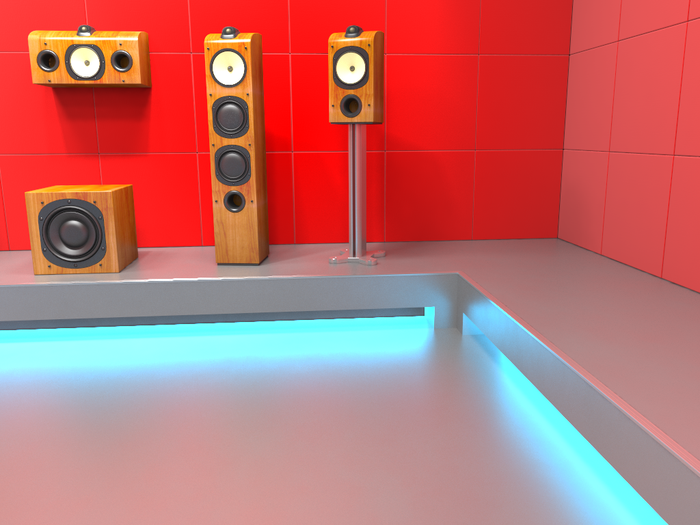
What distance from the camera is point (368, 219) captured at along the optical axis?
11.0ft

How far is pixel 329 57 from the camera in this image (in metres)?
2.66

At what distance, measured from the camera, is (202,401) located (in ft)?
6.42

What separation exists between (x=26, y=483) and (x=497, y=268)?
197cm

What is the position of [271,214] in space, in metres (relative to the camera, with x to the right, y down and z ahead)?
(-0.43, -0.26, 3.29)

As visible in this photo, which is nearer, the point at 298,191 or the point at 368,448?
the point at 368,448

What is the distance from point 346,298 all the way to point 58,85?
174 cm

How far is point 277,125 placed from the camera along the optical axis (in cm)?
320

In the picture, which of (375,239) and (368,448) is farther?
(375,239)

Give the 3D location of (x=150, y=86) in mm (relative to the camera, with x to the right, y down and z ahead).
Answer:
(-1008, -887, 3056)

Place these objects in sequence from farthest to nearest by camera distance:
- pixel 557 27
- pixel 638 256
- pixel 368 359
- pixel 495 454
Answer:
pixel 557 27, pixel 638 256, pixel 368 359, pixel 495 454

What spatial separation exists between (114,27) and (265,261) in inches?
55.5

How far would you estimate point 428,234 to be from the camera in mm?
3396

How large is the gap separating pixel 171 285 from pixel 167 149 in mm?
966

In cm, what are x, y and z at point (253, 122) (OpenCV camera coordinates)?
(-42, -61, 266)

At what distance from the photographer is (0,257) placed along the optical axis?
303 cm

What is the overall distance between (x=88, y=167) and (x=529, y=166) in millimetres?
2367

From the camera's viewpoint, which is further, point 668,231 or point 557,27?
point 557,27

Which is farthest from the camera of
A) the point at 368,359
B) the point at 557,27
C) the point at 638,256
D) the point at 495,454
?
the point at 557,27

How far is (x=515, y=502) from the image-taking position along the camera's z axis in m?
1.41

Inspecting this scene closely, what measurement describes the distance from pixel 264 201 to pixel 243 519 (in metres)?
1.77

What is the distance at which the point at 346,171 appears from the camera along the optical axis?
10.8ft

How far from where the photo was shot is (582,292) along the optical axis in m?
2.29
